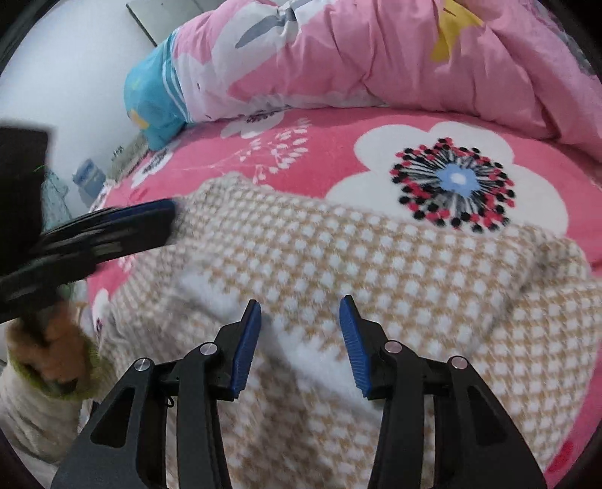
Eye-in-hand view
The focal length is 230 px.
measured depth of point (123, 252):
8.8 centimetres
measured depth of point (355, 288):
12.7 centimetres
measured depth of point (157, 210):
9.5 centimetres
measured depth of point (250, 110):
42.5 centimetres
